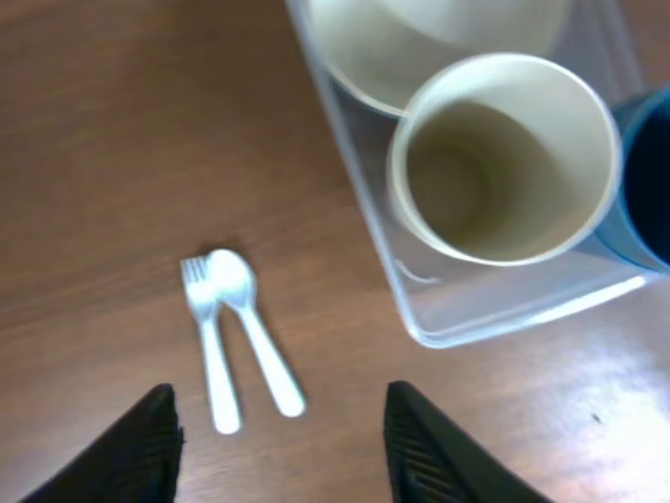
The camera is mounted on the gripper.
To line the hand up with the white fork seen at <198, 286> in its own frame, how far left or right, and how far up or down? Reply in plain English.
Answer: The sideways and vertical offset from the gripper's axis to the white fork seen at <198, 286> is 7.7 centimeters to the left and 15.0 centimeters down.
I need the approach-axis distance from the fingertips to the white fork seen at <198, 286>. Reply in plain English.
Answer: Around 28.7 centimeters forward.
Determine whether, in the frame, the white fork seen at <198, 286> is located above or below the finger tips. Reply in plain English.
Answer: The white fork seen at <198, 286> appears above the finger tips in the frame.
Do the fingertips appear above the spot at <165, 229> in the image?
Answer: No.
